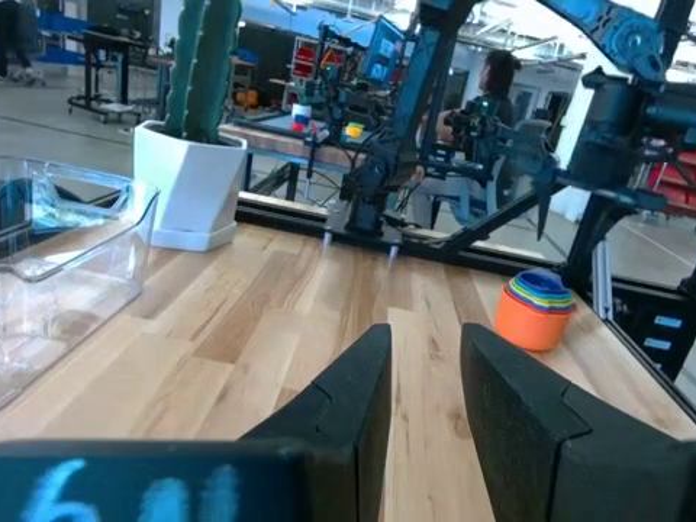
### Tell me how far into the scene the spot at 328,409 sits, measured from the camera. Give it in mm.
~66 mm.

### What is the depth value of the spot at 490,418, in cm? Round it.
~8 cm.

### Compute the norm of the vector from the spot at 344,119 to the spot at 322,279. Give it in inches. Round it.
~63 in.

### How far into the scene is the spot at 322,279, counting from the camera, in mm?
~617 mm.

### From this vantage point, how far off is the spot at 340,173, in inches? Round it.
~70 in.

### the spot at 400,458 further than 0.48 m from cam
No.

